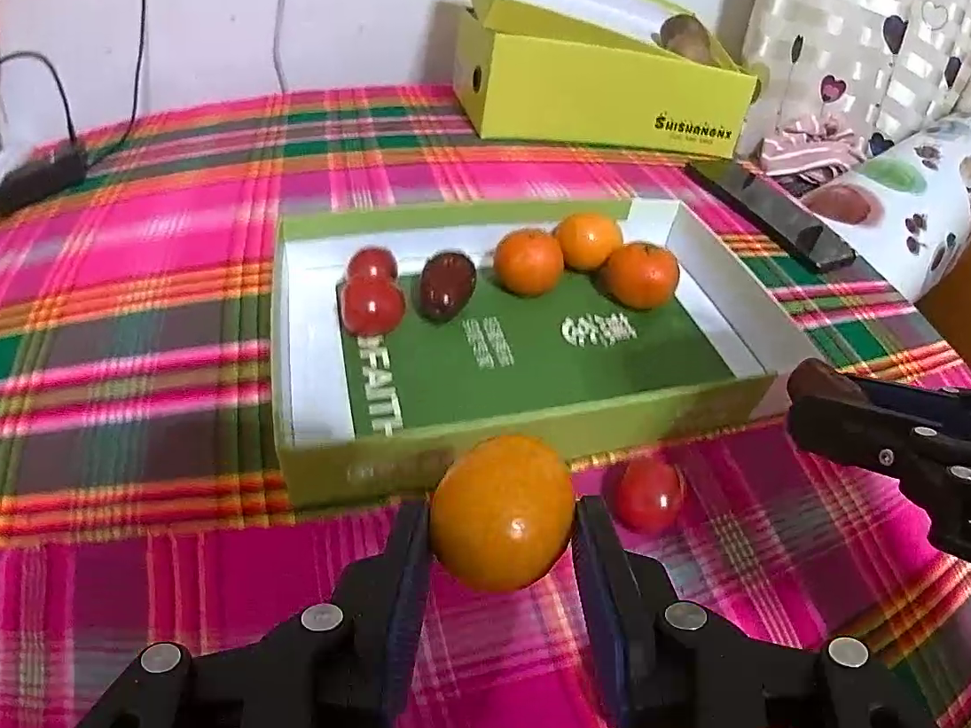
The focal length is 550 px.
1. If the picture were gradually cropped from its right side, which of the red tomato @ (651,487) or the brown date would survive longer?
the brown date
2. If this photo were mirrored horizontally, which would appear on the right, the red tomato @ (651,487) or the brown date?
the brown date
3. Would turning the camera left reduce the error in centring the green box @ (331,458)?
yes
